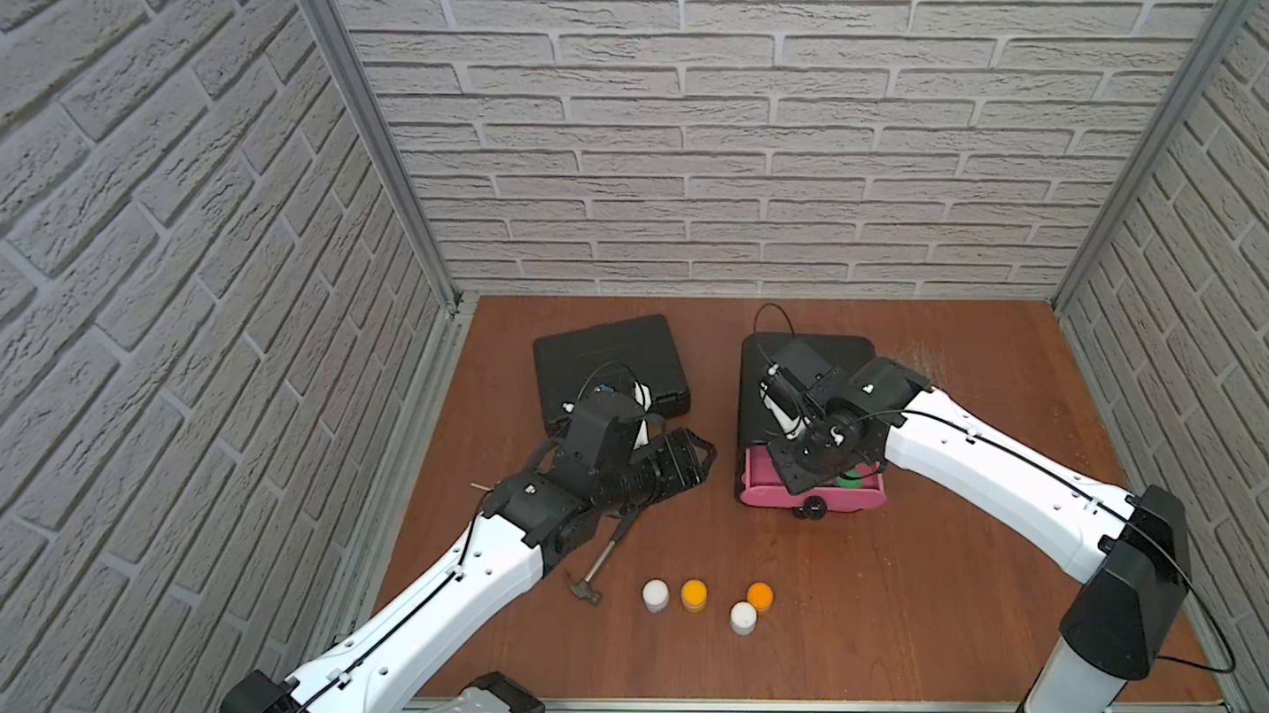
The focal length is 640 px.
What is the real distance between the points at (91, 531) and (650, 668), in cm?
57.9
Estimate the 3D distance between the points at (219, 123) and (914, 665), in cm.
102.9
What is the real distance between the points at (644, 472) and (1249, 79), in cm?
91.5
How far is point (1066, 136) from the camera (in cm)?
101.1
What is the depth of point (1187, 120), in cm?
94.1
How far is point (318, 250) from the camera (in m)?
0.863
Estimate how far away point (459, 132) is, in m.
1.002
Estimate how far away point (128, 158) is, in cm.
57.7
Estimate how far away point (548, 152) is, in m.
1.035
